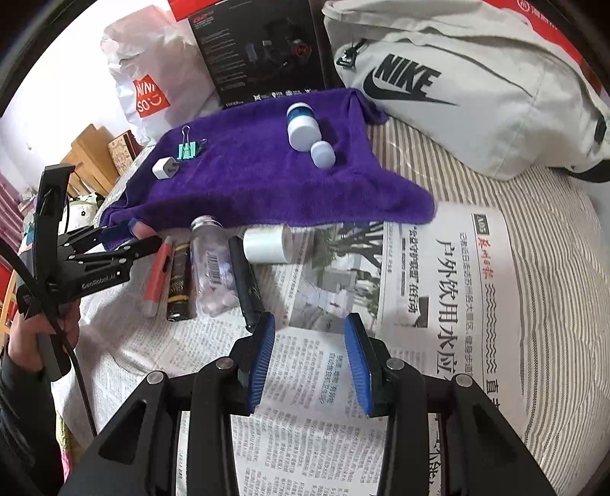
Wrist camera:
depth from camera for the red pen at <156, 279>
about 19.2 centimeters

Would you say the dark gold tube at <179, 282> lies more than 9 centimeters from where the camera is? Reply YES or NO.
YES

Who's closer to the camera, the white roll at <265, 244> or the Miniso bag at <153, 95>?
the white roll

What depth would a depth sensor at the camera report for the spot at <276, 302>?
about 17.1 centimeters

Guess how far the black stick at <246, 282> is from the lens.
about 16.2 centimeters

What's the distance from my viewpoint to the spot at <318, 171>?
about 22.4 centimeters

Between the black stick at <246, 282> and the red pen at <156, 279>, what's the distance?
about 10.8 centimeters

